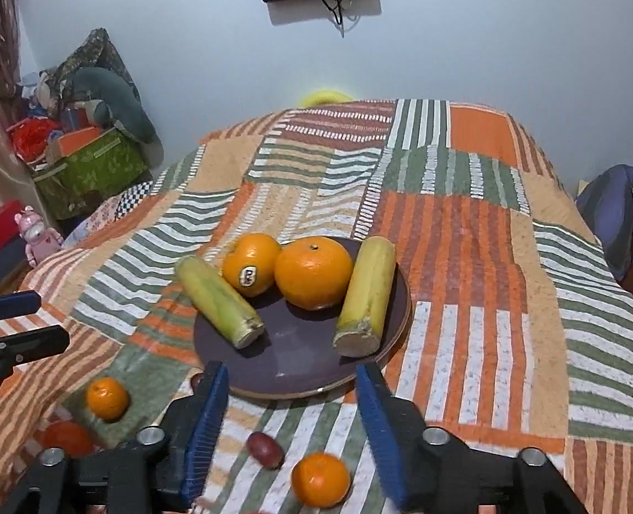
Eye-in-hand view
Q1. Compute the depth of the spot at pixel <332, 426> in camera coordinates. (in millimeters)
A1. 210 millimeters

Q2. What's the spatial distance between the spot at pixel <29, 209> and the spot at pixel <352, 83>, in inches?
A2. 48.4 inches

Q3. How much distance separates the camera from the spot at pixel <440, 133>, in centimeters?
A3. 52.8 centimeters

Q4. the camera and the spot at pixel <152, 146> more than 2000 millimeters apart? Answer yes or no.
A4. No

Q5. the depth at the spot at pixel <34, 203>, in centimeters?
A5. 129.5 centimeters

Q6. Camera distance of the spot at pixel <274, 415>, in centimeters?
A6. 22.8 centimeters

